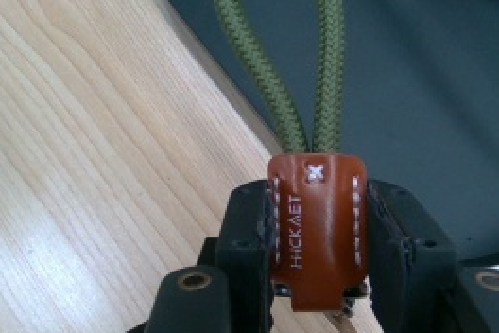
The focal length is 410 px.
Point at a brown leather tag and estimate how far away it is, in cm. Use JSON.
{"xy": [318, 180], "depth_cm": 9.6}
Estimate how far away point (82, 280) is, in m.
0.23
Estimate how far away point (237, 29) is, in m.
0.10
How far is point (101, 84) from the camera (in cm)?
24.3
